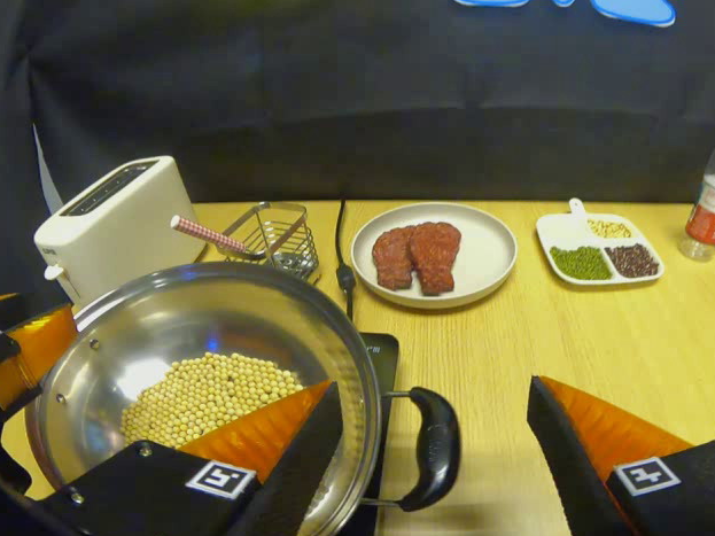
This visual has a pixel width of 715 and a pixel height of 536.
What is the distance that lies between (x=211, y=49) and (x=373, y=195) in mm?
393

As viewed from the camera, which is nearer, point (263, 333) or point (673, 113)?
point (263, 333)

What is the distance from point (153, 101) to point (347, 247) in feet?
1.516

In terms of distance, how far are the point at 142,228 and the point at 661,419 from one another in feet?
1.973

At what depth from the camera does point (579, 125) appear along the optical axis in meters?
0.426

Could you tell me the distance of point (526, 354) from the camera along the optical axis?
32.3 cm

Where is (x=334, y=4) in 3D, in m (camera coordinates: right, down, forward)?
(-0.056, -0.404, 0.387)

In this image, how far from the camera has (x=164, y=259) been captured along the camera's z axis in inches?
18.12

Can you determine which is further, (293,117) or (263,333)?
(293,117)

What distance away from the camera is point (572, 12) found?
1.035ft

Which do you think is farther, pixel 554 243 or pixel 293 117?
pixel 293 117

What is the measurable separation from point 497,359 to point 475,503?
159mm

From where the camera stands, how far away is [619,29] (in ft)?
1.006

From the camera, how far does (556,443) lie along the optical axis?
10.0cm

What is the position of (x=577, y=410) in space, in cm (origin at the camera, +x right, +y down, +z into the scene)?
(7.4, 6.0, 10.5)

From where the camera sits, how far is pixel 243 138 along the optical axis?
22.12 inches

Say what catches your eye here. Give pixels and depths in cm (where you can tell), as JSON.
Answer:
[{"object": "water bottle", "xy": [714, 194]}, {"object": "wooden table", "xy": [670, 355], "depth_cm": 26.8}, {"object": "induction cooktop", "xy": [381, 355], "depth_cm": 29.5}]

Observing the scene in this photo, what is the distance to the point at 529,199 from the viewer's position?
0.531 meters
